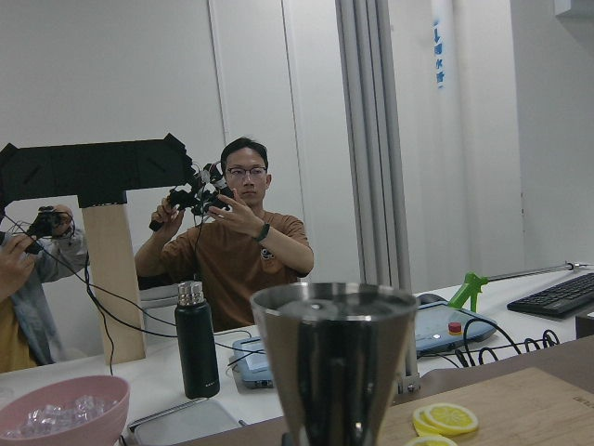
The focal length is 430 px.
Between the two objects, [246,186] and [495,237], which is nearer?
[246,186]

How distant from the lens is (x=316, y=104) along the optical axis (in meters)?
2.608

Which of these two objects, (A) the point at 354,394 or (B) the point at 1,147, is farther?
(B) the point at 1,147

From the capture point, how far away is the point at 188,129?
239.3cm

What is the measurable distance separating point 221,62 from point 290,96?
1.433 ft

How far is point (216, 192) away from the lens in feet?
3.959

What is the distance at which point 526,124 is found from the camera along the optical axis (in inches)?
88.18

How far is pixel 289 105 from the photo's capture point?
100.68 inches

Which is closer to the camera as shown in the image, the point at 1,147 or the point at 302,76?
the point at 1,147

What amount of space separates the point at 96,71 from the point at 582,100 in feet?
8.520

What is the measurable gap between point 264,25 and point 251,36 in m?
0.105

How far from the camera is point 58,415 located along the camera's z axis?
2.269 feet

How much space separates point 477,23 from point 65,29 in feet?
7.115

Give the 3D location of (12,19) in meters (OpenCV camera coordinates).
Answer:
(-1.381, -0.996, 2.075)

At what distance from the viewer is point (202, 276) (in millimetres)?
1598

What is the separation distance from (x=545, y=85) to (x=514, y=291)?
57.50 inches

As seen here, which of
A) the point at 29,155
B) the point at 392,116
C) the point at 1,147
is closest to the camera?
the point at 392,116

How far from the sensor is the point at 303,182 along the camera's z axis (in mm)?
2607

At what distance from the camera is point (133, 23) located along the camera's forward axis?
7.427 feet

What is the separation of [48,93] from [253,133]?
1058mm

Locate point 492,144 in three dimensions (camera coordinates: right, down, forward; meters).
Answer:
(1.072, -0.445, 2.374)

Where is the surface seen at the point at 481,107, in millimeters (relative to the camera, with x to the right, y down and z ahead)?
(1028, -661, 2413)

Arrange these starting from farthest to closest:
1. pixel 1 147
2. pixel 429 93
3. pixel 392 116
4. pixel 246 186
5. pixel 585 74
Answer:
pixel 429 93, pixel 585 74, pixel 1 147, pixel 246 186, pixel 392 116
